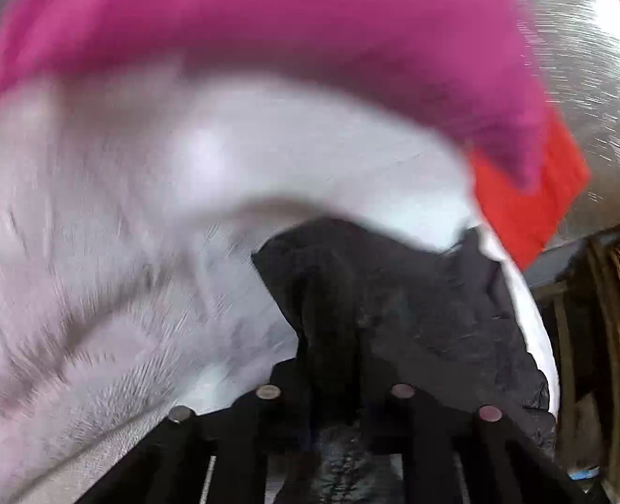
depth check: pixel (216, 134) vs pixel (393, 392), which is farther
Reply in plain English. It's pixel (216, 134).
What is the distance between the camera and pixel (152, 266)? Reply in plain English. That's 4.4 inches.
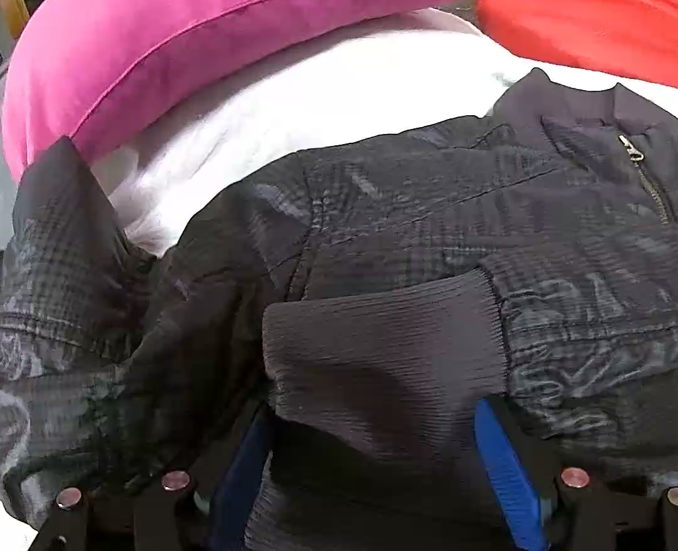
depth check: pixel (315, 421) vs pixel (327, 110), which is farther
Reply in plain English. It's pixel (327, 110).
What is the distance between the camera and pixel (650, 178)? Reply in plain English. That's 7.0 inches.
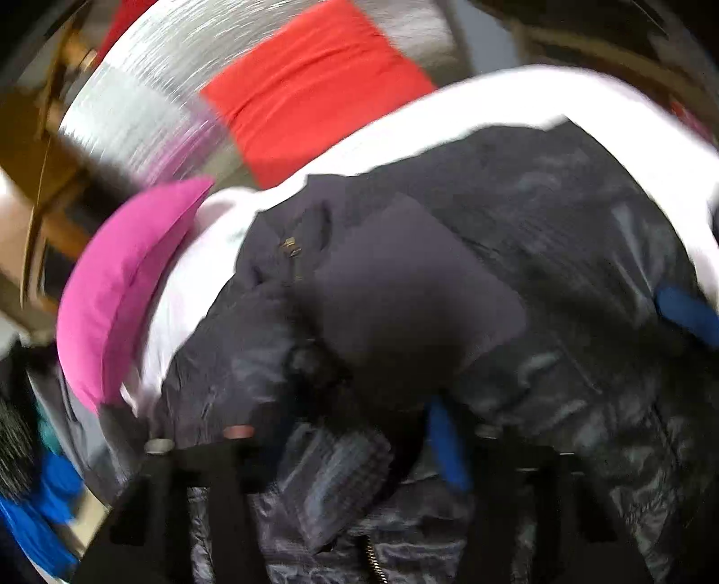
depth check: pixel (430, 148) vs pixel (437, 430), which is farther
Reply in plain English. It's pixel (430, 148).
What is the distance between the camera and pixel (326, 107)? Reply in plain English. That's 16.1 inches.
